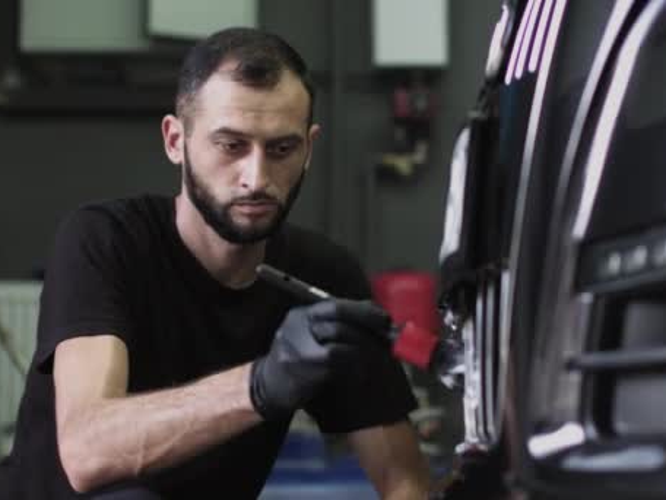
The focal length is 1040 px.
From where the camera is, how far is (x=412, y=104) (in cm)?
321

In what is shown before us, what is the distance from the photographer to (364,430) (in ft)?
4.27

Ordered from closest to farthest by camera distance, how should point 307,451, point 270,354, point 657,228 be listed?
point 657,228
point 270,354
point 307,451

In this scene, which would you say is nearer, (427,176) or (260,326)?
(260,326)

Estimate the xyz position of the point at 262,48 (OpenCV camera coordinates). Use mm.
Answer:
(-82, -234, 1215)

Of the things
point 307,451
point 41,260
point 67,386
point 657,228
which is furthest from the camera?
point 41,260

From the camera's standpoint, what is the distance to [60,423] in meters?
1.03

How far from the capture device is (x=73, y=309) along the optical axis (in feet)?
3.67

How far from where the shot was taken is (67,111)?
3.30 m

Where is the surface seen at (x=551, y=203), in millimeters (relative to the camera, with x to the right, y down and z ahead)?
(101, -21, 479)

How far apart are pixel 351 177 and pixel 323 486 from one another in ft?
3.88

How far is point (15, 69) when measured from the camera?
328cm

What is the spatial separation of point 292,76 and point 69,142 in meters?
2.22

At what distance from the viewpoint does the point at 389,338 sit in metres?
0.68

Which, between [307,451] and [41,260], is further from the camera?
[41,260]

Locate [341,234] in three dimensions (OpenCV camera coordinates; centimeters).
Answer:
(3, -5, 328)

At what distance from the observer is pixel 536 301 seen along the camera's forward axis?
1.56ft

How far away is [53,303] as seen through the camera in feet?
3.78

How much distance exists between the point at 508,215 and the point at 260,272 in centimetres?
29

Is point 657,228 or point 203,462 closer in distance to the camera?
point 657,228

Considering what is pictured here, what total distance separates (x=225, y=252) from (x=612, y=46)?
869 mm

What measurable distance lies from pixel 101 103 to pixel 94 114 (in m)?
0.06

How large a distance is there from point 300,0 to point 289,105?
220cm
